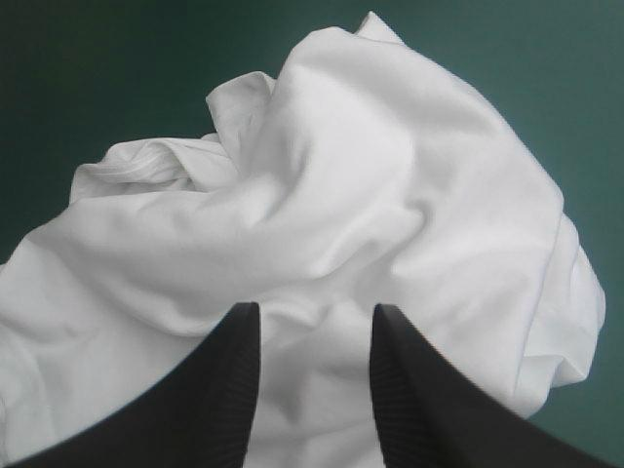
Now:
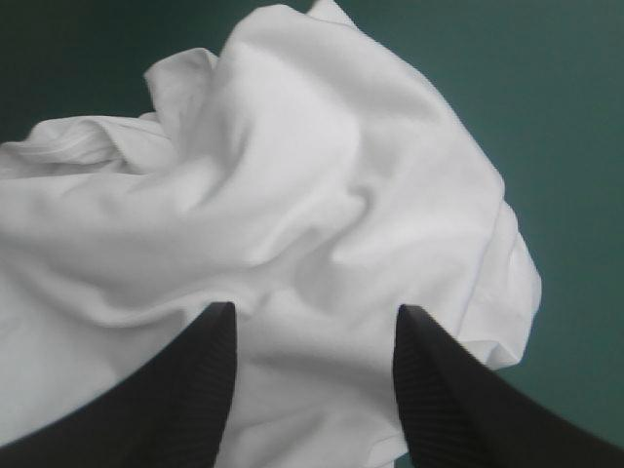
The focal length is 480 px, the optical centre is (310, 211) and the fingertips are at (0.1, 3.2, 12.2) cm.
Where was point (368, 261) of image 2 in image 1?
[428, 275]
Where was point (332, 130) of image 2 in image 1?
[388, 146]
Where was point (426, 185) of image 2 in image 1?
[484, 199]
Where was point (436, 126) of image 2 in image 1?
[491, 140]
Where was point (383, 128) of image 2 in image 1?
[438, 143]
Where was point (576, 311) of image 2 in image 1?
out of view
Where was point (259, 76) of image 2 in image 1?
[316, 96]
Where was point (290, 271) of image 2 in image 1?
[350, 284]
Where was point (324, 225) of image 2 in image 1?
[382, 239]
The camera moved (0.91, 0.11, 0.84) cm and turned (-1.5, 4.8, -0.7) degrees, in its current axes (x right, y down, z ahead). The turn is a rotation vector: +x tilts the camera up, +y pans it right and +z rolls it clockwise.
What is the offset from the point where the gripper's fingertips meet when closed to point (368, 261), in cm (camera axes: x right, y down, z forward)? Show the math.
In image 1: (428, 275)
Lens distortion: small
Without the rotation = (428, 275) rotated by (1.5, -4.8, 0.7) degrees = (385, 262)
Disparity in x = 385 - 368 = 17 px
Pixels from centre = 385 - 310 = 75 px
Depth = (focal length * move right - pixels from centre * move ahead) / disparity = (480 * 0.91 - 75 * 0.84) / 17 = (436.8 - 63) / 17 = 373.8 / 17 = 22.0 cm
Right of the camera = (x - centre x) * depth / focal length = (368 - 310) * 22.0 / 480 = 2.7 cm
Down from the camera = (y - centre y) * depth / focal length = (261 - 211) * 22.0 / 480 = 2.3 cm
Offset = (right, down, depth) - fingertips = (2.7, 2.3, 22.0) - (0.1, 3.2, 12.2) = (2.6, -0.9, 9.8) cm
Would closing now pinch that exact spot? no
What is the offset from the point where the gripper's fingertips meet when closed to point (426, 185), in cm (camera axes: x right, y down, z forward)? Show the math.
In image 1: (484, 199)
Lens distortion: small
Without the rotation = (484, 199) rotated by (1.5, -4.8, 0.7) degrees = (440, 189)
Disparity in x = 440 - 426 = 14 px
Pixels from centre = 440 - 310 = 130 px
Depth = (focal length * move right - pixels from centre * move ahead) / disparity = (480 * 0.91 - 130 * 0.84) / 14 = (436.8 - 109.2) / 14 = 327.6 / 14 = 23.4 cm
Right of the camera = (x - centre x) * depth / focal length = (426 - 310) * 23.4 / 480 = 5.7 cm
Down from the camera = (y - centre y) * depth / focal length = (185 - 211) * 23.4 / 480 = -1.3 cm
Offset = (right, down, depth) - fingertips = (5.7, -1.3, 23.4) - (0.1, 3.2, 12.2) = (5.6, -4.5, 11.2) cm
Would closing now pinch that exact spot? no
